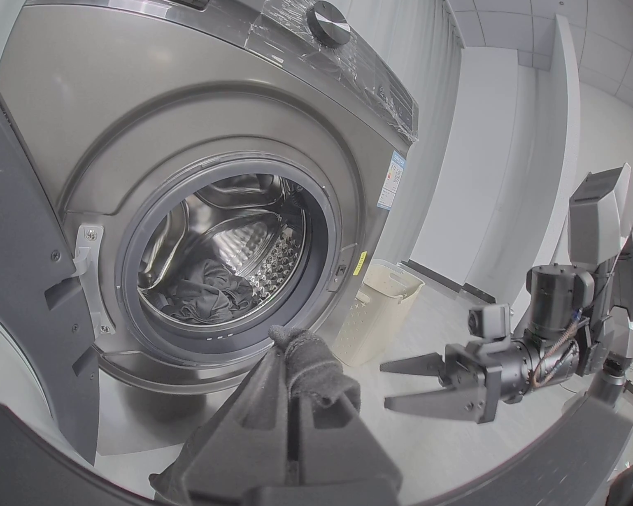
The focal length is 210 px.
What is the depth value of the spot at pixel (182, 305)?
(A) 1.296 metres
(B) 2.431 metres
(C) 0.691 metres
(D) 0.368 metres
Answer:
D
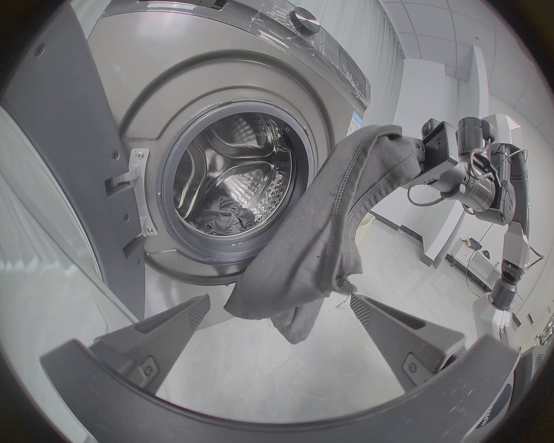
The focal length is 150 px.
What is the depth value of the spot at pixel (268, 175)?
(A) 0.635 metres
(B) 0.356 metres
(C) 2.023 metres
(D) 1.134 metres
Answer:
A
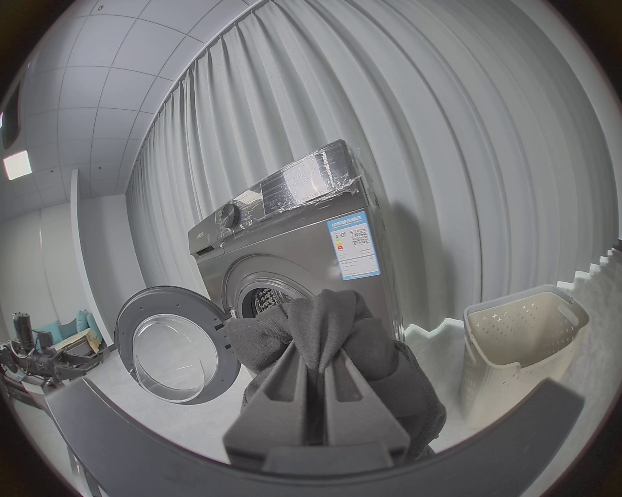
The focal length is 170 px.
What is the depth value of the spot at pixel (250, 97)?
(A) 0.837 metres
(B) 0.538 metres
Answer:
A
